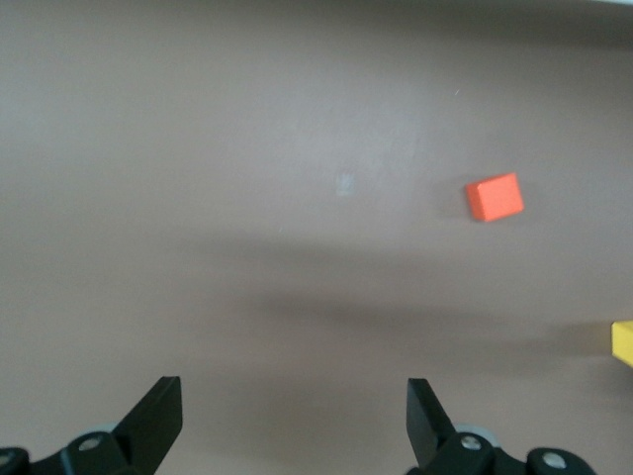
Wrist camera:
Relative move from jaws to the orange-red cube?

23.5 cm to the right / 8.9 cm up / 33.3 cm forward

